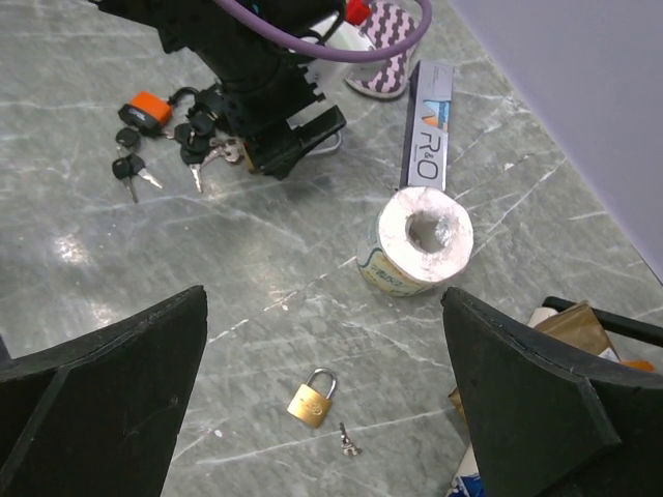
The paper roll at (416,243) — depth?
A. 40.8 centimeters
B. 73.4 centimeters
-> A.
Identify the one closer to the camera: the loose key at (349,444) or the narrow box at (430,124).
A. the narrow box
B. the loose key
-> B.
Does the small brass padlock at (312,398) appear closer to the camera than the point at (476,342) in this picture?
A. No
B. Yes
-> A.
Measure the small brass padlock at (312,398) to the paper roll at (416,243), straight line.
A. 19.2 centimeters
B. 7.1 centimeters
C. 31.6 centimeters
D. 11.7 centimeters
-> A.
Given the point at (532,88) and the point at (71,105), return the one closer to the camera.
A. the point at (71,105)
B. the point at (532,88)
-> A.
